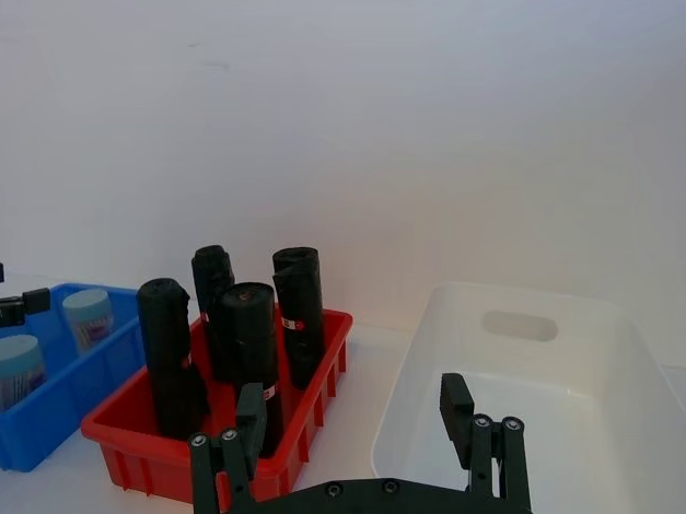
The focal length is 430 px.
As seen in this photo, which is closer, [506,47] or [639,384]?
[639,384]

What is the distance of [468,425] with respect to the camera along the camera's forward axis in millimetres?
144

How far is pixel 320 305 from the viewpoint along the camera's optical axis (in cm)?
45.9

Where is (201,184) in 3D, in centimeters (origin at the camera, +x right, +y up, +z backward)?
(-20.3, 10.5, -61.8)

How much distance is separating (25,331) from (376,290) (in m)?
0.456

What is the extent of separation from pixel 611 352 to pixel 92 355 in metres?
0.530

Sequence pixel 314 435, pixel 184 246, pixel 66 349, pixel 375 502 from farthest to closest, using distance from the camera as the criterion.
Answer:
pixel 184 246 → pixel 66 349 → pixel 314 435 → pixel 375 502

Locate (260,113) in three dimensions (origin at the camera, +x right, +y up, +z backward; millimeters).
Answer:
(-106, 186, -556)

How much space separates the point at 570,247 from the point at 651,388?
0.206 meters

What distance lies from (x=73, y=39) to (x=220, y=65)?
8.84 inches

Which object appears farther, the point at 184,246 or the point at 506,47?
the point at 184,246

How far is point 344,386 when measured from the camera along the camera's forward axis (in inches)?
19.83

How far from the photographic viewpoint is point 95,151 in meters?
0.644

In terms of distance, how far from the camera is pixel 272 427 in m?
0.389

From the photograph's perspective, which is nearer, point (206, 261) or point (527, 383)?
point (206, 261)

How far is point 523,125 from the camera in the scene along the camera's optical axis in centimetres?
47.8

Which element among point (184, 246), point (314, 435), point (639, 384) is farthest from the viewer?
point (184, 246)

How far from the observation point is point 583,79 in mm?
447

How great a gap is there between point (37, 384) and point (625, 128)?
2.194ft

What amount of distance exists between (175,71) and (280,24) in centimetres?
16.1

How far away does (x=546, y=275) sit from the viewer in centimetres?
53.0

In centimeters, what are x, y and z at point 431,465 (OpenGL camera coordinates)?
(8.1, -19.2, -39.3)

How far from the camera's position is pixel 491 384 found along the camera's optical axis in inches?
19.36
